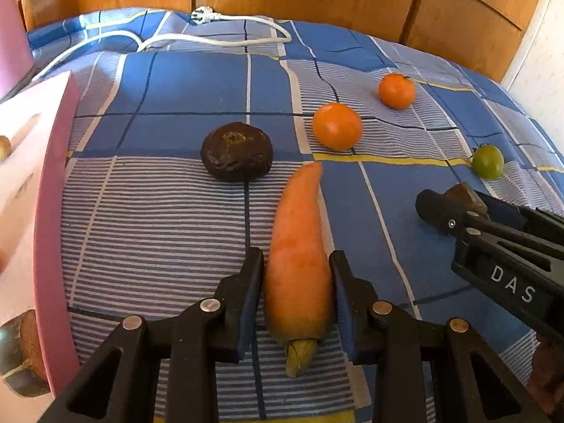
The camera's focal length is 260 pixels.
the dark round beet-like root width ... 1.7 inches.
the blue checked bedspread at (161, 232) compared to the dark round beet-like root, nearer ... The blue checked bedspread.
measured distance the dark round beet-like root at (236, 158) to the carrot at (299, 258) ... 2.7 inches.
